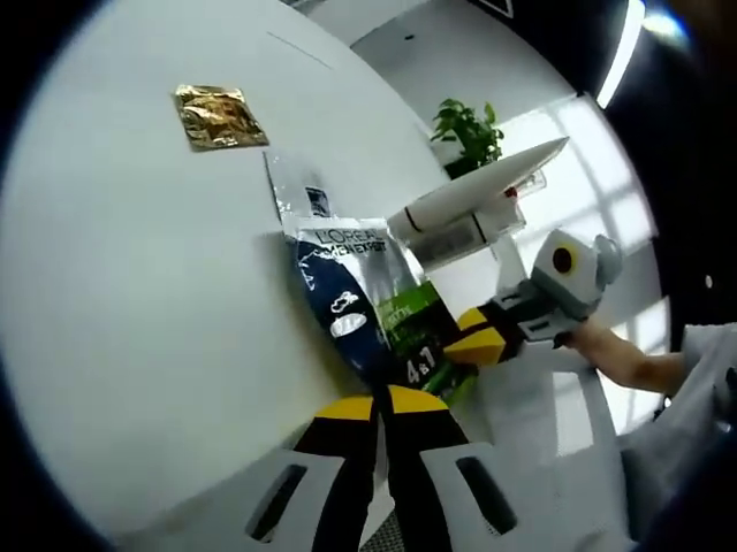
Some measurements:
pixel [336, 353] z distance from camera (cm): 13
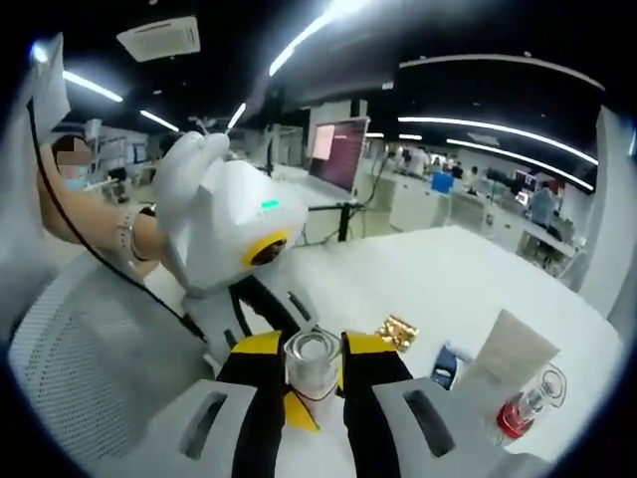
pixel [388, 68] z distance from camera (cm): 33
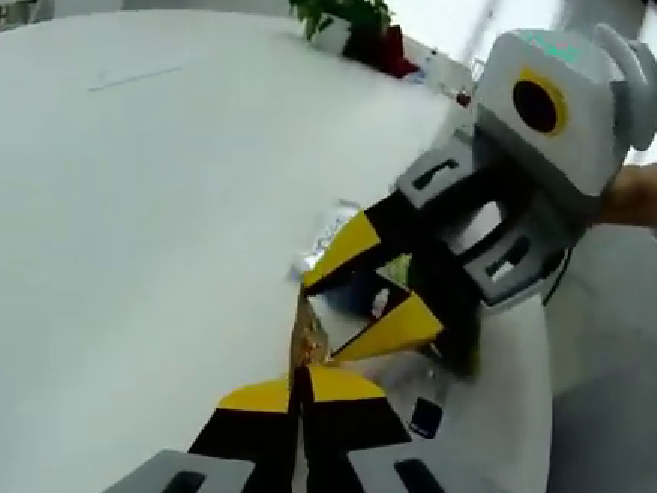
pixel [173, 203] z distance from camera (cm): 20
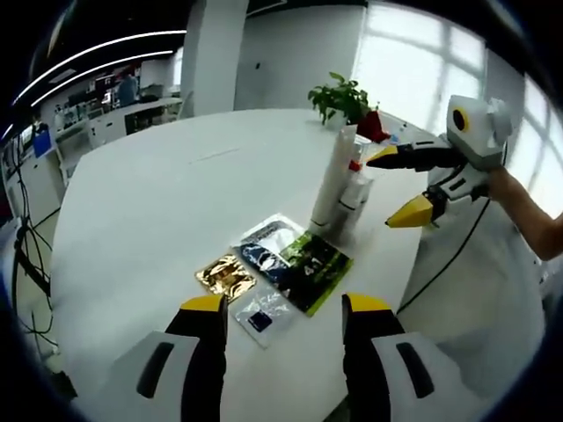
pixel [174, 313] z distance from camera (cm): 17
